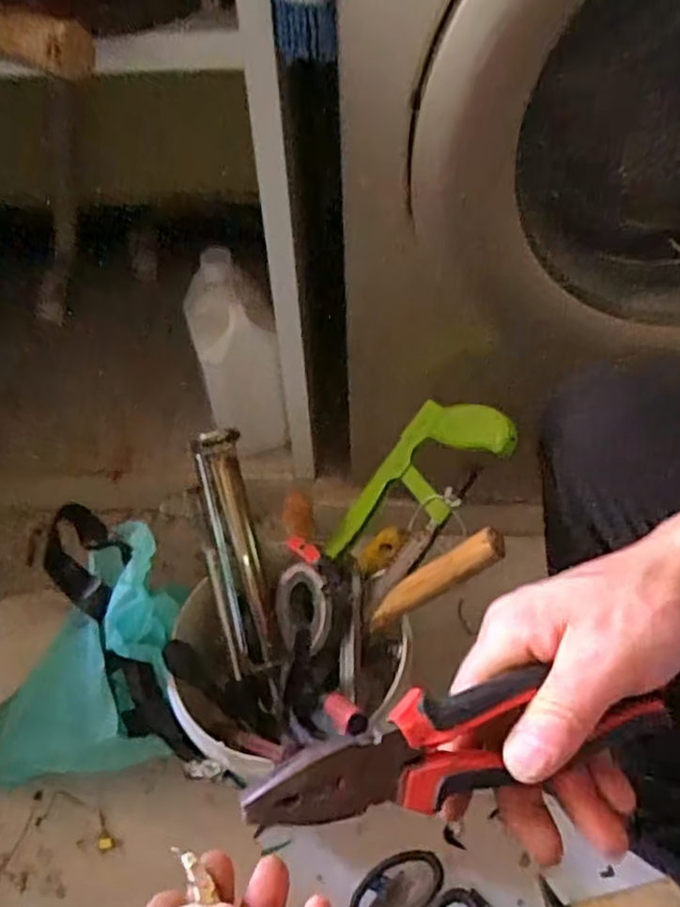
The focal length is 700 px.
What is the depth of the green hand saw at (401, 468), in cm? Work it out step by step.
Edges: (484, 405), (334, 558)
Real size ~ 20.7 cm
Size in the image = sqrt((484 - 334)**2 + (558 - 405)**2) = 214 px
Depth = focal length * real size / size in the image = 700 * 20.7 / 214 = 67.7 cm
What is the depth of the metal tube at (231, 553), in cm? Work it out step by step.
Edges: (212, 431), (254, 661)
Real size ~ 23.6 cm
Size in the image = sqrt((254 - 212)**2 + (661 - 431)**2) = 234 px
Depth = focal length * real size / size in the image = 700 * 23.6 / 234 = 70.6 cm
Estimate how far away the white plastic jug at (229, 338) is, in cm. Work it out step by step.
Edges: (208, 246), (264, 453)
Real size ~ 26.5 cm
Size in the image = sqrt((264 - 208)**2 + (453 - 246)**2) = 214 px
Depth = focal length * real size / size in the image = 700 * 26.5 / 214 = 86.7 cm
